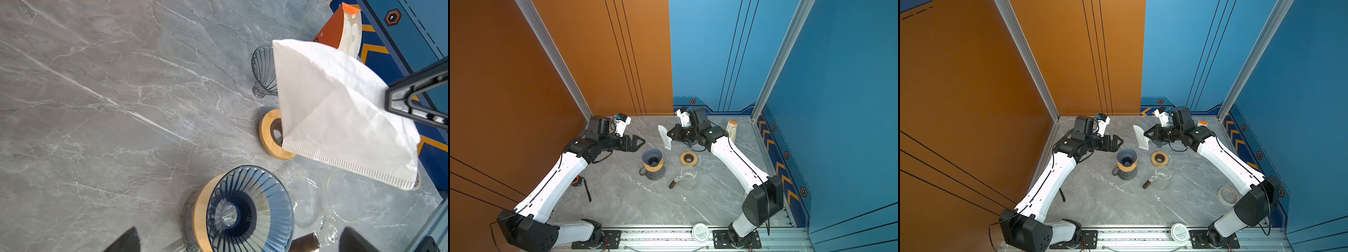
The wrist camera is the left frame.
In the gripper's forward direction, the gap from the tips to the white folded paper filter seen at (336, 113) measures 8 centimetres.
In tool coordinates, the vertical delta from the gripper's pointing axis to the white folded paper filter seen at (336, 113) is 2 centimetres up.
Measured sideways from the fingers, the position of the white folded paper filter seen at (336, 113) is 8 centimetres to the right.
